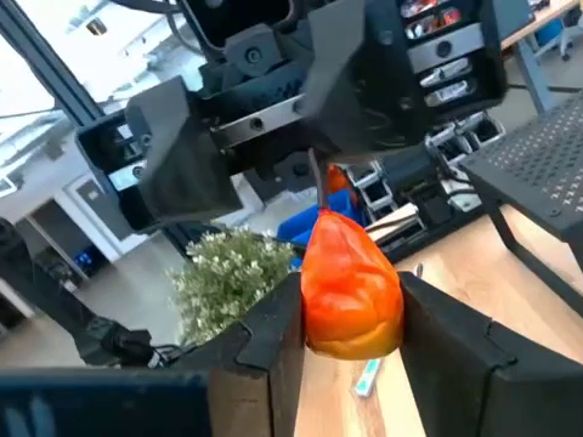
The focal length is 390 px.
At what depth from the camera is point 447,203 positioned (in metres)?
0.609

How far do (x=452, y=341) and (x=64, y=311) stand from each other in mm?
753

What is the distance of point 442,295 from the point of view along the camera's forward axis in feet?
0.280

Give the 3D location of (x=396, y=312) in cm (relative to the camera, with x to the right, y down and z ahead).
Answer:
(2.4, 2.2, 8.9)

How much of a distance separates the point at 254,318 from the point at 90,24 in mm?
4395

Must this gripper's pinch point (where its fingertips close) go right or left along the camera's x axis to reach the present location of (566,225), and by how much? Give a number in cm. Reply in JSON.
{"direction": "right", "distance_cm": 18.1}

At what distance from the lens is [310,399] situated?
48.4 centimetres

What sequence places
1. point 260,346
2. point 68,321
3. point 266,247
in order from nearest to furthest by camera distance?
1. point 260,346
2. point 266,247
3. point 68,321

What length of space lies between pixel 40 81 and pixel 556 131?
64.6cm

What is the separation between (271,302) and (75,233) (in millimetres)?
5344

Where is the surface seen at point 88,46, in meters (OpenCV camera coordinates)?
(-1.879, -1.592, 3.687)

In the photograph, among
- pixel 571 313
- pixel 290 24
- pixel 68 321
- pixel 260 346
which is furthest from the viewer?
pixel 68 321

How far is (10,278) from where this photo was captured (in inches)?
25.44

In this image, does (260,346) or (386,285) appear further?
(386,285)

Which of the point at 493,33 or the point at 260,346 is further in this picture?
the point at 493,33

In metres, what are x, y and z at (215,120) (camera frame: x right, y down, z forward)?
(-0.034, -0.045, 0.181)

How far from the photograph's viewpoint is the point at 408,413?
0.383 meters

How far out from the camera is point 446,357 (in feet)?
0.228

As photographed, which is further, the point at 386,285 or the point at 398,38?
the point at 398,38

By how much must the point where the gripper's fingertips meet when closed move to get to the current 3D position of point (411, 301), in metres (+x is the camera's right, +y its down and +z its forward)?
(0.012, 0.000, -0.021)

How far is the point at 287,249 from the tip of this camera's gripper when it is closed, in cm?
45.1

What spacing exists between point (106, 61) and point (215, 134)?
4236mm

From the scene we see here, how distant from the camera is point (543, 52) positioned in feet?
11.793

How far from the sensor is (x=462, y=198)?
614 mm

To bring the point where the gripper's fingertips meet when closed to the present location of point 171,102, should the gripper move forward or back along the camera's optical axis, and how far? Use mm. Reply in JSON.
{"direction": "forward", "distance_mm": 49}

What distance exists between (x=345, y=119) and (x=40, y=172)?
5.088m

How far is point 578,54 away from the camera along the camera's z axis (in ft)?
10.893
